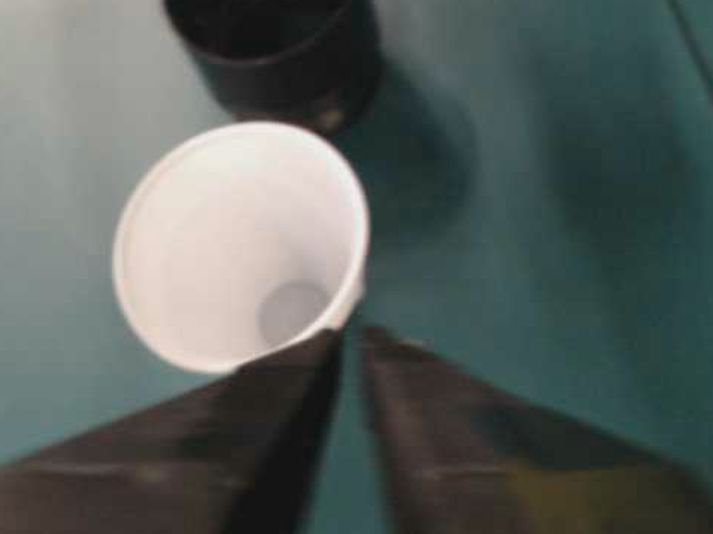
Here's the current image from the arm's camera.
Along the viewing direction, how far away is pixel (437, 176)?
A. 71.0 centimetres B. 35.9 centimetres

B

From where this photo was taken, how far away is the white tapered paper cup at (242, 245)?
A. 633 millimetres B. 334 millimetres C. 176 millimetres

B

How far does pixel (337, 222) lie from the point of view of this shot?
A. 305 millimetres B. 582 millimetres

A

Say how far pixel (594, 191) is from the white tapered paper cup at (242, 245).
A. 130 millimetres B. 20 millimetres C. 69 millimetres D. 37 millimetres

A

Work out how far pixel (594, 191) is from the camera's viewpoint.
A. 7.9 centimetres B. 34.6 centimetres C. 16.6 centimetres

B

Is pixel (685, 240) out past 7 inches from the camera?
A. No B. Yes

B

